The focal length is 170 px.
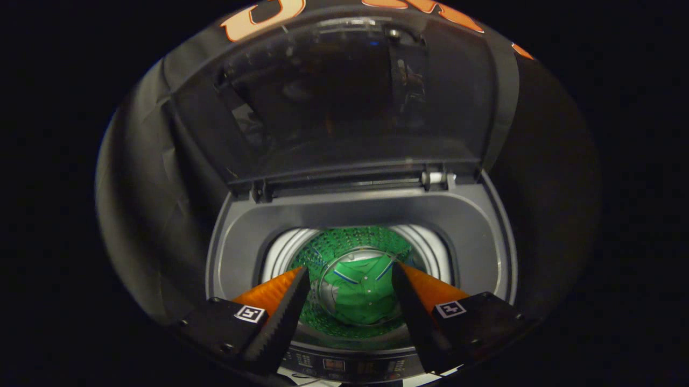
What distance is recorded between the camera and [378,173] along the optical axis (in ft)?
0.669

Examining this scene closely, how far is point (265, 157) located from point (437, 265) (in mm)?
284

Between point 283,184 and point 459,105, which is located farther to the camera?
point 283,184

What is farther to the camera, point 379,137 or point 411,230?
point 411,230

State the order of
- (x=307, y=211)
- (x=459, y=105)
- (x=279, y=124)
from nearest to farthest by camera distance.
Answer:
(x=459, y=105) → (x=279, y=124) → (x=307, y=211)

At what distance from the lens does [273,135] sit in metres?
0.186

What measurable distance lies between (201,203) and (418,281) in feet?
2.488

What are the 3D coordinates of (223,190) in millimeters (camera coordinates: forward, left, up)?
(610, 552, 29)

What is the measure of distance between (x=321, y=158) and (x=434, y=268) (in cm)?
21.9

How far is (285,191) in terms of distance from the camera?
9.11 inches

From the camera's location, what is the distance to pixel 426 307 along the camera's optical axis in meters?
0.072

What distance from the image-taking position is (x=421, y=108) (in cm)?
14.9

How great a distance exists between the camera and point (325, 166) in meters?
0.214

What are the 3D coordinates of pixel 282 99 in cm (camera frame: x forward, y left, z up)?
(15.0, 7.3, 12.2)

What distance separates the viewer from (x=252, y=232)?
0.717 feet

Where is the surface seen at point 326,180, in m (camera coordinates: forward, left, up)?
(0.219, 0.029, 0.023)

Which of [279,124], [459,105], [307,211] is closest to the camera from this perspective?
[459,105]

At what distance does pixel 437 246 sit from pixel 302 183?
207mm

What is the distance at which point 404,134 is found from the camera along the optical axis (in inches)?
6.92

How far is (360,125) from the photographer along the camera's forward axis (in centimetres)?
17.3

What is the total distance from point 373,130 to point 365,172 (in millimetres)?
58

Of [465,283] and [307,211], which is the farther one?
[307,211]

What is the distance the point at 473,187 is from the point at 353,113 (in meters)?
0.180
